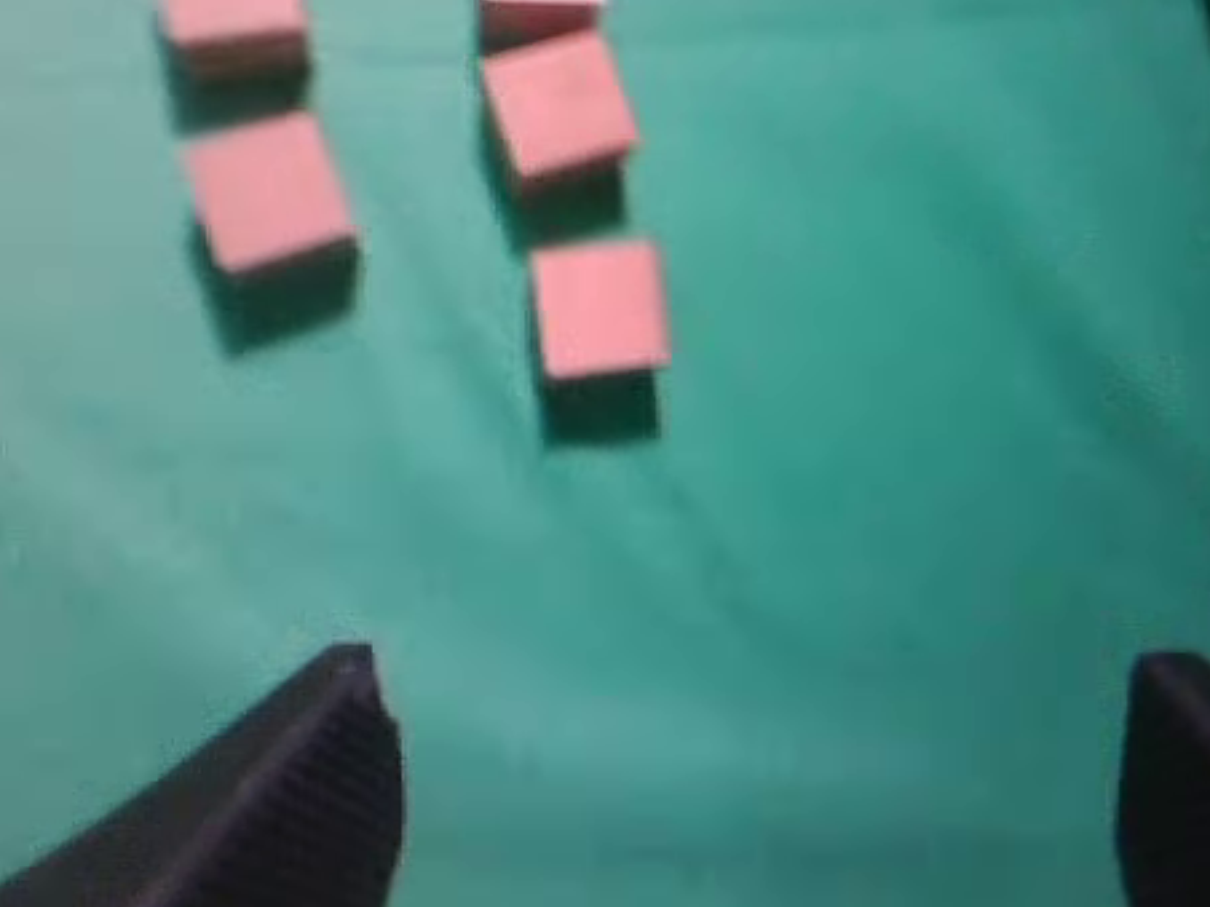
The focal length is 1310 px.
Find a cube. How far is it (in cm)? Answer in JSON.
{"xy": [271, 191], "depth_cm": 30.1}
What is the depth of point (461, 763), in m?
0.319
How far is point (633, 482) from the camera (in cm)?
33.9
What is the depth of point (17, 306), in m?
0.313
